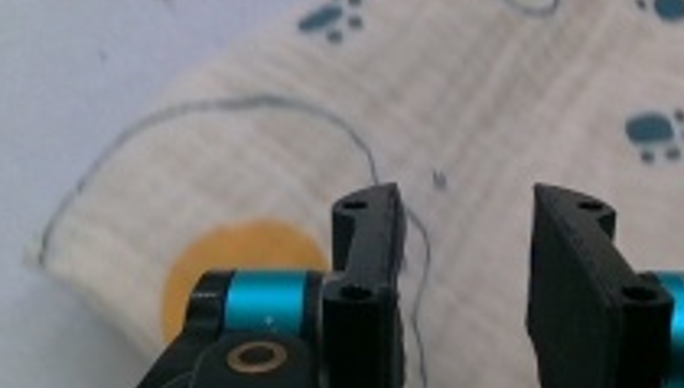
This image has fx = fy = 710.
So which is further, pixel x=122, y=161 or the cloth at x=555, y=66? the cloth at x=555, y=66
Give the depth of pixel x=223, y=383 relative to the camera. 66 mm
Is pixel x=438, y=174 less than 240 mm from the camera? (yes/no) yes
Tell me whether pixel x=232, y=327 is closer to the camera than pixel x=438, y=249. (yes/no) yes
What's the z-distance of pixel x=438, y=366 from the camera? 138 mm
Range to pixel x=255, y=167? 143 mm
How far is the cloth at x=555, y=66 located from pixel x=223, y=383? 134 mm
